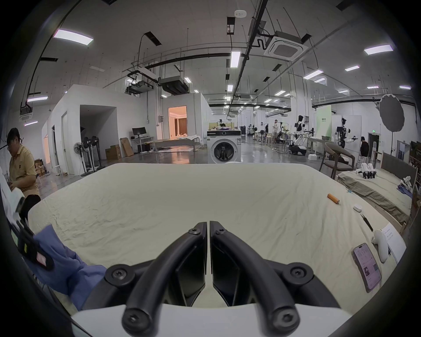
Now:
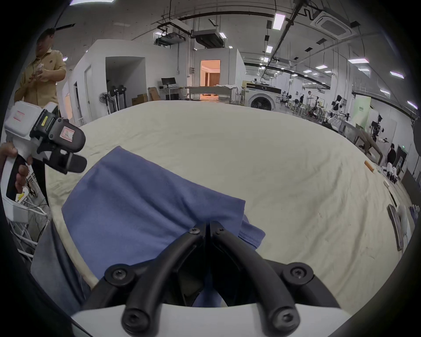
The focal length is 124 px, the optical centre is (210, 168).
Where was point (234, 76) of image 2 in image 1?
[200, 121]
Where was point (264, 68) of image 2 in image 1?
[228, 107]
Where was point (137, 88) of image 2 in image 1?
[110, 138]
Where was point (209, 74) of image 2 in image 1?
[178, 119]
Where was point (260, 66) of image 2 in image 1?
[224, 105]
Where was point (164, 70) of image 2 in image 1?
[134, 120]
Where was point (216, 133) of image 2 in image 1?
[152, 224]
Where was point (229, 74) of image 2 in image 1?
[195, 119]
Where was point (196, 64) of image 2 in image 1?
[164, 112]
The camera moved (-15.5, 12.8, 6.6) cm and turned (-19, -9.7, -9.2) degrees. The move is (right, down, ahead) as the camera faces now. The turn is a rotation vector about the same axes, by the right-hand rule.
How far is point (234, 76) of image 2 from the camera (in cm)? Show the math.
In image 1: (200, 121)
Lens distortion: too large to triangulate
Depth ≈ 516.0 cm
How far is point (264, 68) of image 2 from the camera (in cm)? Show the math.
In image 1: (228, 107)
Lens distortion: too large to triangulate
Depth ≈ 548.5 cm
